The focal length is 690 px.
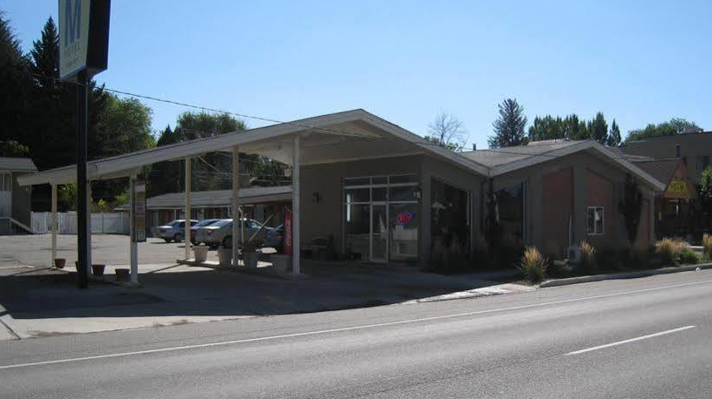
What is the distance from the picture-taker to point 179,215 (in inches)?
2375

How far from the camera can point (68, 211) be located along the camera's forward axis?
210ft

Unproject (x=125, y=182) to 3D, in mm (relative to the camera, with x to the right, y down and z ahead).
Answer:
(-25487, -1867, 77396)

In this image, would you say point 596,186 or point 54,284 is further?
point 596,186

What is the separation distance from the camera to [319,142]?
2513cm

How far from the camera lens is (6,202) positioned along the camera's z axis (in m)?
50.9

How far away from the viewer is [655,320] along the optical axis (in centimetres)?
1220

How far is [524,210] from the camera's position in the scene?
90.4 feet

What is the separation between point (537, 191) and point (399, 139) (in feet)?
25.9

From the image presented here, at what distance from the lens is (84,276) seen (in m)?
17.8

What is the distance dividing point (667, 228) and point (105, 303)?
40.7m

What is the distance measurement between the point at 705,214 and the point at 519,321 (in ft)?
142

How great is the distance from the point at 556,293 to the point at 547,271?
4369 millimetres

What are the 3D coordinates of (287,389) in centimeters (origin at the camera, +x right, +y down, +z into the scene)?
(-73, 203, 733)

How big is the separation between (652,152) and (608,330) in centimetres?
5760

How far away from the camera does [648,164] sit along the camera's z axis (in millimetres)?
44308

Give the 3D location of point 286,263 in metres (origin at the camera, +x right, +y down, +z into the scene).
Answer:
(-2.20, 2.03, 21.80)

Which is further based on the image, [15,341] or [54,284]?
[54,284]

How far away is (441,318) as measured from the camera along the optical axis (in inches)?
535

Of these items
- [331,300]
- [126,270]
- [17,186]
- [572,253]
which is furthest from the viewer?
[17,186]

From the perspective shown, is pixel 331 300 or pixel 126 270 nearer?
pixel 331 300

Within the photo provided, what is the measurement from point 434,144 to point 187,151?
8.90 metres

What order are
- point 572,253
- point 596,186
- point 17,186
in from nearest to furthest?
point 572,253
point 596,186
point 17,186
